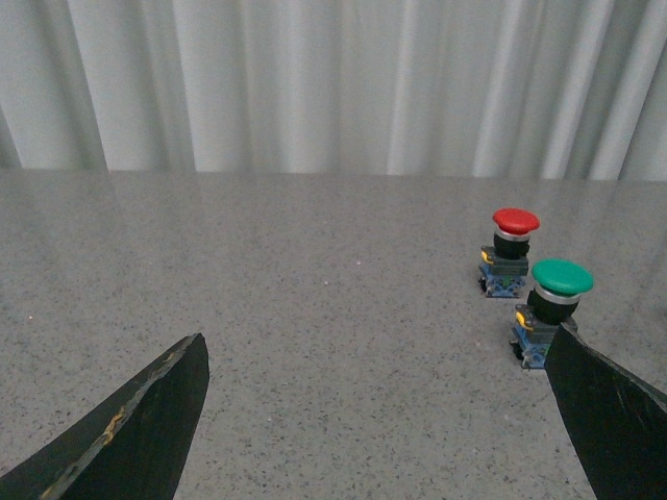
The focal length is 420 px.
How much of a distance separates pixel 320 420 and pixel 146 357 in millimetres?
141

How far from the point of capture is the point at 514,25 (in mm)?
569

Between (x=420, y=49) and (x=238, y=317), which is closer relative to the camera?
(x=238, y=317)

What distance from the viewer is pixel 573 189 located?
0.644 m

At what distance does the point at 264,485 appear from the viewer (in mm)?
223

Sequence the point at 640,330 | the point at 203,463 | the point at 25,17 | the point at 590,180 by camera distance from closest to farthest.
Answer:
the point at 203,463 → the point at 640,330 → the point at 25,17 → the point at 590,180

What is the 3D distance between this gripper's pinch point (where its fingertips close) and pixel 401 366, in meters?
0.214

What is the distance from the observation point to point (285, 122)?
0.649m

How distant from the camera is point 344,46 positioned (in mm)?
607

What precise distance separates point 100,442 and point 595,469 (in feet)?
0.306

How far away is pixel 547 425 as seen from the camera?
26.0cm

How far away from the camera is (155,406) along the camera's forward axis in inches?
2.94

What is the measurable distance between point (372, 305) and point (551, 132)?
478 mm

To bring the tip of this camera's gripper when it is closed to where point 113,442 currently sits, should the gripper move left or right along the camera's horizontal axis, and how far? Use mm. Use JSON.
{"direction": "left", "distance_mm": 45}

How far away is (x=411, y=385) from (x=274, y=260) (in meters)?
0.205

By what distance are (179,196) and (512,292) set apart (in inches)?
17.66

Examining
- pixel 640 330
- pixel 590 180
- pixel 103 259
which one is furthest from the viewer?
pixel 590 180

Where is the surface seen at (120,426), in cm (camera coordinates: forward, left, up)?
(6.7, 3.5, -2.8)

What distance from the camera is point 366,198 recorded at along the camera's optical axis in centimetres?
58.9

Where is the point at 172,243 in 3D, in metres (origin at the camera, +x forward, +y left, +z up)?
(0.463, 0.179, 0.015)

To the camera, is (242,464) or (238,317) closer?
(242,464)

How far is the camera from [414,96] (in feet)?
2.032

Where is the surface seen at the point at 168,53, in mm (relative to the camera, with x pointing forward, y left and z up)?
(610, 244, 299)

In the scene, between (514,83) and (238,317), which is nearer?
(238,317)

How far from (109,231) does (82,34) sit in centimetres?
31.0

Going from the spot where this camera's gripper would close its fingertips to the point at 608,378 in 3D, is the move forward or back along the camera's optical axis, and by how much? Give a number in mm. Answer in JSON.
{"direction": "back", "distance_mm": 21}

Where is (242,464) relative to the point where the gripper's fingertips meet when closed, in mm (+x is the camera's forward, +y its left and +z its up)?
(133, 62, -100)
